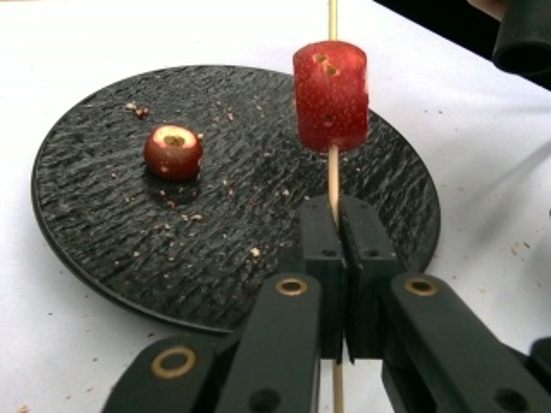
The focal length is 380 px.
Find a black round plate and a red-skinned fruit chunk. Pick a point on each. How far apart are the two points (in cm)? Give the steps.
Black round plate: at (154, 236), depth ≈ 16.7 cm
Red-skinned fruit chunk: at (174, 148), depth ≈ 18.9 cm
Difference across the image ≈ 4.3 cm
Depth difference = 18.9 - 16.7 = 2.2 cm
Straight-line distance = sqrt(difference across the image^2 + depth difference^2) = sqrt(4.3^2 + 2.2^2) = 4.8 cm
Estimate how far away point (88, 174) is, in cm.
17.9
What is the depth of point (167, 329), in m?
0.15
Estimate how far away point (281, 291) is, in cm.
7.1
